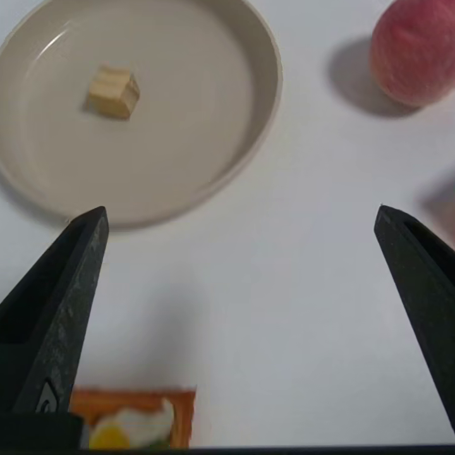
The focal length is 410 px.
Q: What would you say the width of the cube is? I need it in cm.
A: About 3.9 centimeters
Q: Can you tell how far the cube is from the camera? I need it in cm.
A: About 29.3 centimeters
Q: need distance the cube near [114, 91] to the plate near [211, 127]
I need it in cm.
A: About 7.5 centimeters
